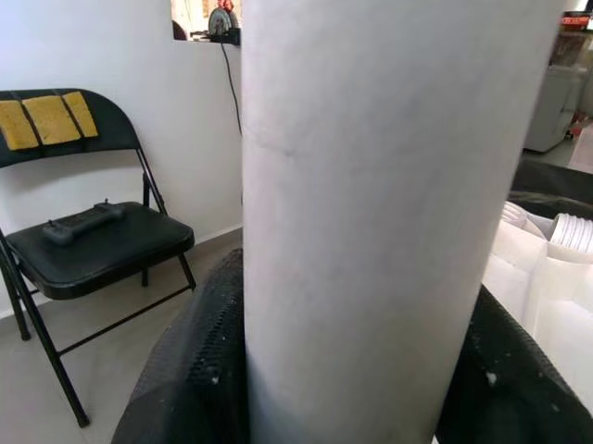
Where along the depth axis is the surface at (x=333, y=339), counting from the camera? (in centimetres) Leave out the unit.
5.5
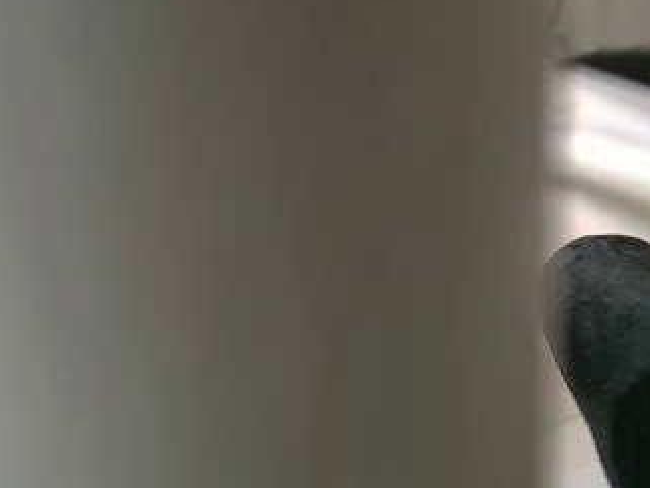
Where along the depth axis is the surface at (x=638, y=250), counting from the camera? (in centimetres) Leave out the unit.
9.0
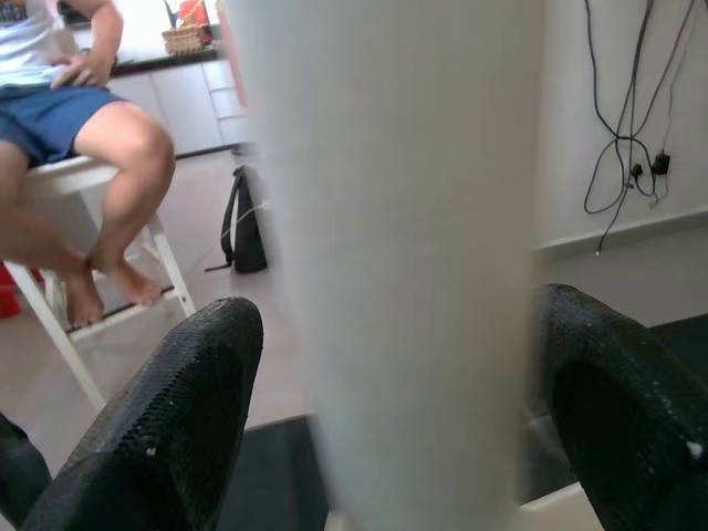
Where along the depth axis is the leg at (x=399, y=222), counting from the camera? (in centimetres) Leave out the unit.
6.4
